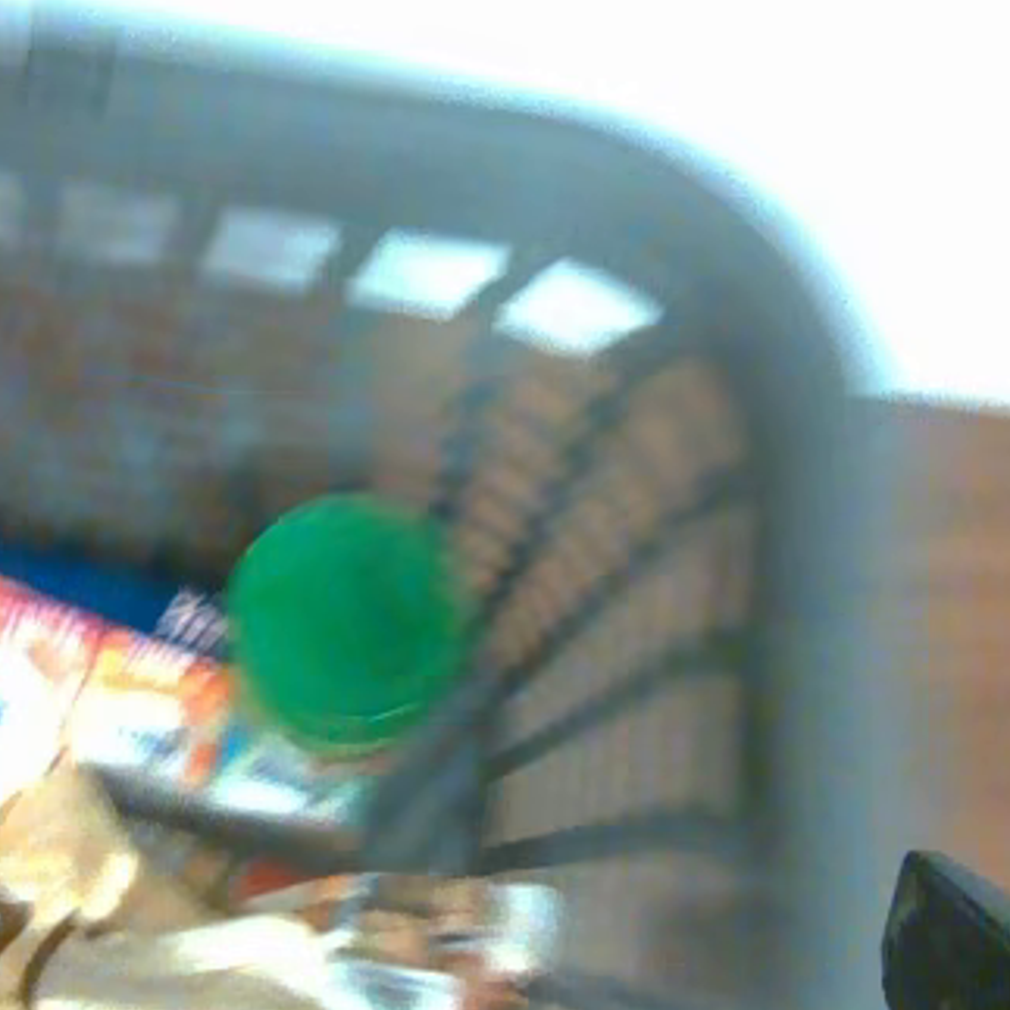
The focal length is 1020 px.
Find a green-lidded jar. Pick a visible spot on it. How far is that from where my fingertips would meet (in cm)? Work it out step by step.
Where the fingertips would meet: at (417, 907), depth ≈ 9.5 cm
Green-lidded jar: at (348, 611), depth ≈ 30.7 cm
Ahead = object depth - fingertip depth = 30.7 - 9.5 = 21.2 cm
Right of the fingertips ≈ -2.1 cm
Down from the fingertips ≈ -1.2 cm
Distance = sqrt(ahead^2 + right^2 + down^2) = sqrt(21.2^2 + (-2.1)^2 + (-1.2)^2) = 21.3 cm
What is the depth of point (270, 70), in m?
0.217
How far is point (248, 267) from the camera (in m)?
0.251
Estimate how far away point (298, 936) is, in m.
0.320
